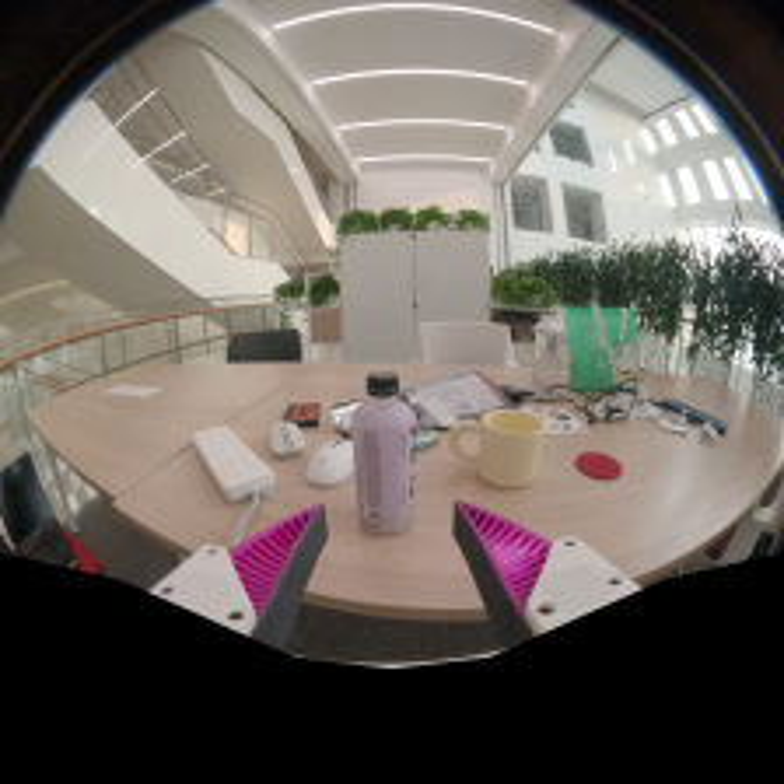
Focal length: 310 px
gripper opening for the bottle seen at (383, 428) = 57 mm
